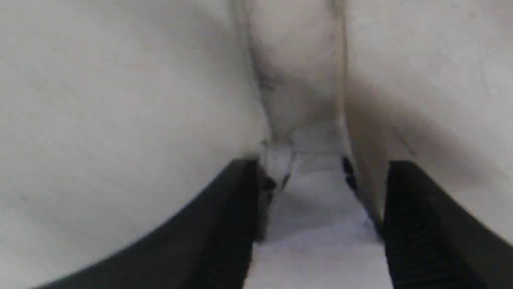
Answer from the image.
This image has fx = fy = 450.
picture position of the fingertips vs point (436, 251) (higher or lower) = higher
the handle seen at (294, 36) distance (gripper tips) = 1.7 inches
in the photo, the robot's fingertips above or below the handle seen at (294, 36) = below
